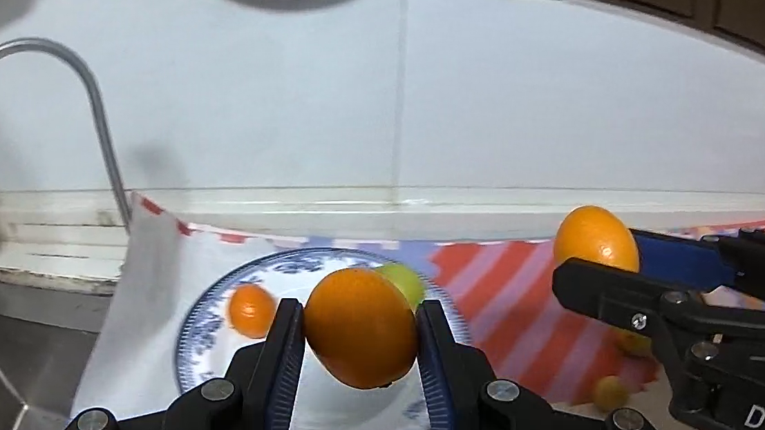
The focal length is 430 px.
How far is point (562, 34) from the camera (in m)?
0.322
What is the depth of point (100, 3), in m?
0.294
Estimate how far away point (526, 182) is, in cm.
40.1
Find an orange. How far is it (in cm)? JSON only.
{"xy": [358, 321], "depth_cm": 10.9}
